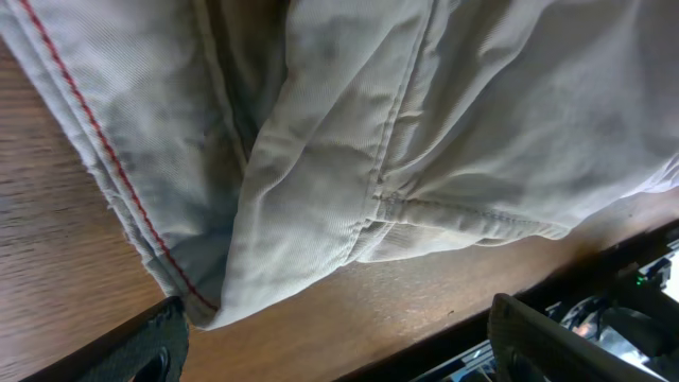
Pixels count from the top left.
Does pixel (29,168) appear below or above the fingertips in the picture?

Above.

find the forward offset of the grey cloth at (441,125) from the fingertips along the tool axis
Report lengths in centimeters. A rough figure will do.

About 4 centimeters.

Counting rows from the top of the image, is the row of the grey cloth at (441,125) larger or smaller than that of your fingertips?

Smaller.

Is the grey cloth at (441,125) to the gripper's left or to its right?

Right.

